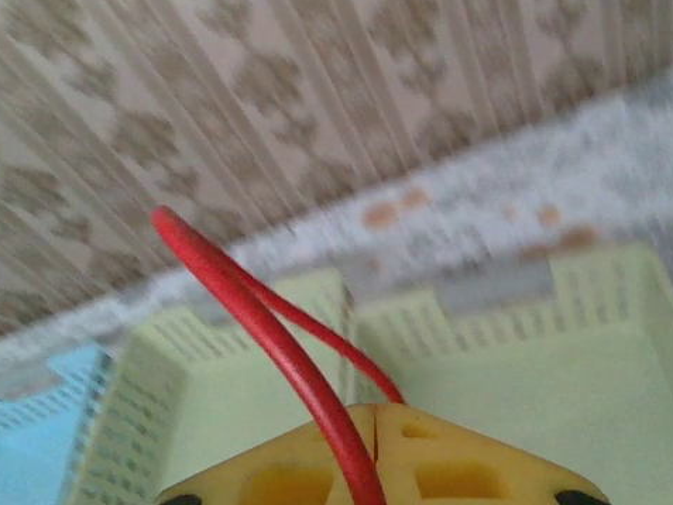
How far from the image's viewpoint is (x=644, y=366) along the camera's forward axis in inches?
14.54

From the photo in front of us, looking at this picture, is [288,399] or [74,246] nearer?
[288,399]

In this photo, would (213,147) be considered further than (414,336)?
Yes

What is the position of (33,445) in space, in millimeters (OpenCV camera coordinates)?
(-303, 192, 577)

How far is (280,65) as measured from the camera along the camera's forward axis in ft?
1.690

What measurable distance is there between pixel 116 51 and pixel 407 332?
35.5cm

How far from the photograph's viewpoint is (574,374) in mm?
387

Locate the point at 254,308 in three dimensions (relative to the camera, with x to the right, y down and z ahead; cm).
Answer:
(-0.9, 0.6, 6.1)

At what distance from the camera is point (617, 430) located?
35.4 centimetres

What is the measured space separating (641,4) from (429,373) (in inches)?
15.86

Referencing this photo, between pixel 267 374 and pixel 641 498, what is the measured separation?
0.307m

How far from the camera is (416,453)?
0.074 meters

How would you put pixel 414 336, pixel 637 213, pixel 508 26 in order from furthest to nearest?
pixel 508 26 → pixel 637 213 → pixel 414 336

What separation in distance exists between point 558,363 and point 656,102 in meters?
0.299

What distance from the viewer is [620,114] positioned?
52.4 cm

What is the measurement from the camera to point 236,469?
7.2cm

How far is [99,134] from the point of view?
1.812ft

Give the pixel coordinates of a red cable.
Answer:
[281,336]
